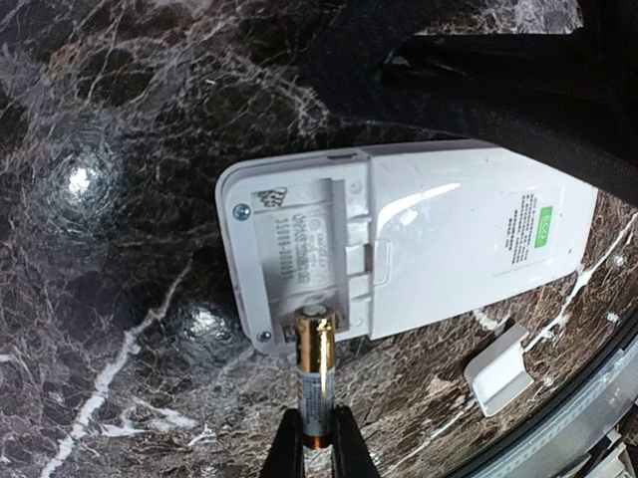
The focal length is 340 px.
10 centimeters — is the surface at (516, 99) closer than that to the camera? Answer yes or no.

Yes.

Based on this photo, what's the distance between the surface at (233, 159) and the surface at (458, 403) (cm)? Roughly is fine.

~17 centimeters.

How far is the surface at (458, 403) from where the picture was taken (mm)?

~159 millimeters.

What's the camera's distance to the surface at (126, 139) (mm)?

~74 millimeters.

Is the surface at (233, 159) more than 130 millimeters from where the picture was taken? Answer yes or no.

No.

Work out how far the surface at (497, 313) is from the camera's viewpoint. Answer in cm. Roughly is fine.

~14 centimeters.

